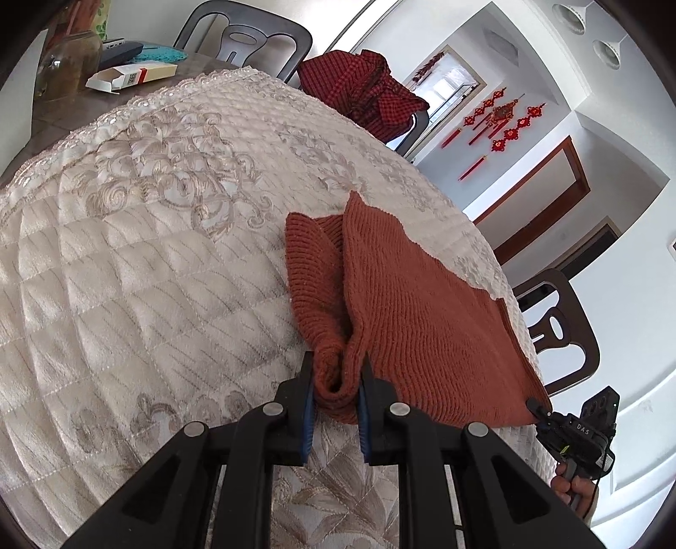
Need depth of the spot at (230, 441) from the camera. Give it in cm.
6.4 cm.
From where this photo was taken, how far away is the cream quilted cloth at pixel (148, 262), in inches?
4.1 in.
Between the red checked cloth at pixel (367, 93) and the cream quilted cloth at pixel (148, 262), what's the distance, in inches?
31.8 in.
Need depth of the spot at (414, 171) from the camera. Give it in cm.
56.2 cm.
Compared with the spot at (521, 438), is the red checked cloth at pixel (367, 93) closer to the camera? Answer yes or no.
No.
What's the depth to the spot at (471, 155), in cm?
219.7 cm.
